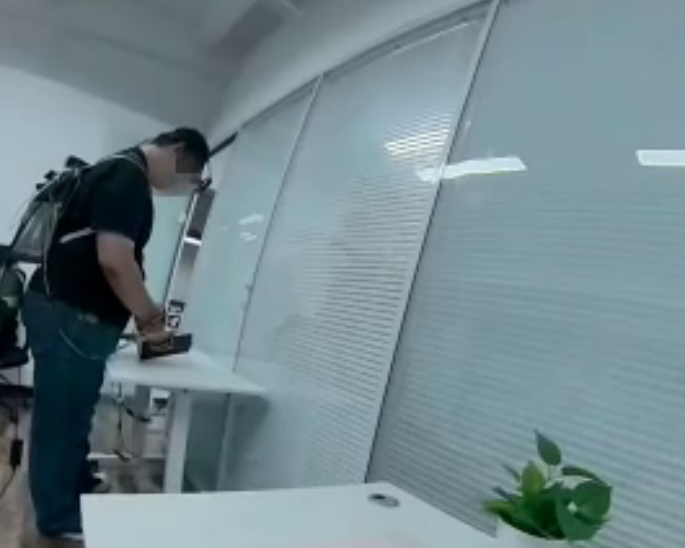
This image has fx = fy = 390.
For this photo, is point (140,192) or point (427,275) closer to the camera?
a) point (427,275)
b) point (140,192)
a

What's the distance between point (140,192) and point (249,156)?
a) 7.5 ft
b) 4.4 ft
b

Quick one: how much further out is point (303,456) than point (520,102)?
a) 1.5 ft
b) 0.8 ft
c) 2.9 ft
b

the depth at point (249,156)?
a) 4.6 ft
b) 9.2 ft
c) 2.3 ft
b

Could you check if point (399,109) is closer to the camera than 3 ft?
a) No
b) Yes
a

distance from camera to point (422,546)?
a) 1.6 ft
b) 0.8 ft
a

